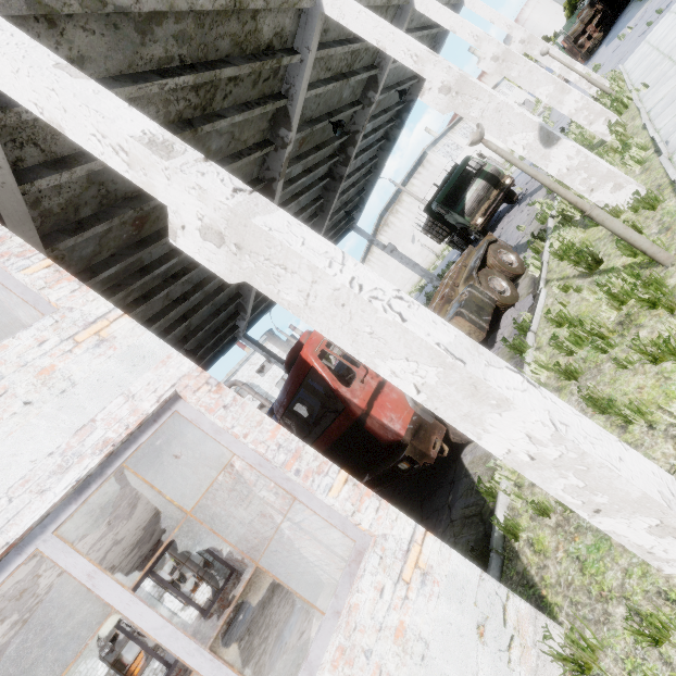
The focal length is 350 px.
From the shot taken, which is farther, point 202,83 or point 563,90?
point 563,90

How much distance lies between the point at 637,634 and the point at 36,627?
7.22m

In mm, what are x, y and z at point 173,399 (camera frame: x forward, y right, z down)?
(3177, -1509, 562)

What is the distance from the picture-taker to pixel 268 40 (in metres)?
7.26

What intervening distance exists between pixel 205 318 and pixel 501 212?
18.3 meters

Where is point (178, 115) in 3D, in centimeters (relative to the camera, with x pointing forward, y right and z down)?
(652, -301, -420)

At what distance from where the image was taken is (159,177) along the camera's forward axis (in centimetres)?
261

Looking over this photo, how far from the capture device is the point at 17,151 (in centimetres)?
458

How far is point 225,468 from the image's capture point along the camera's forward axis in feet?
13.2

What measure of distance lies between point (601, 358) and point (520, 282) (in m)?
5.76

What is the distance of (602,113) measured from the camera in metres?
10.7

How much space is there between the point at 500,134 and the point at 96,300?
26.1ft

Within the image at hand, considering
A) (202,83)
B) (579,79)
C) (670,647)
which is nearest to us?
(670,647)

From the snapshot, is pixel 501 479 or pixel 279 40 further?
pixel 279 40

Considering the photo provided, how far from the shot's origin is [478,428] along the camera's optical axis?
8.89ft

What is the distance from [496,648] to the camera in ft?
9.48

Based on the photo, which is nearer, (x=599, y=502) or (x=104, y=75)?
(x=599, y=502)

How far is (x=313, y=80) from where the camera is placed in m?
9.85

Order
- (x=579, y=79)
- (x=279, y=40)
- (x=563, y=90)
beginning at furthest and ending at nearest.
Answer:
1. (x=579, y=79)
2. (x=563, y=90)
3. (x=279, y=40)

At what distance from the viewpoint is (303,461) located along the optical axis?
10.4ft

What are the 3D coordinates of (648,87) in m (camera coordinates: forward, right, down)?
(10.76, 9.56, -7.72)

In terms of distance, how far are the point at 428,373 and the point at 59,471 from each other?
9.15 feet

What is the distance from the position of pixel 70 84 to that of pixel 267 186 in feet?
28.5
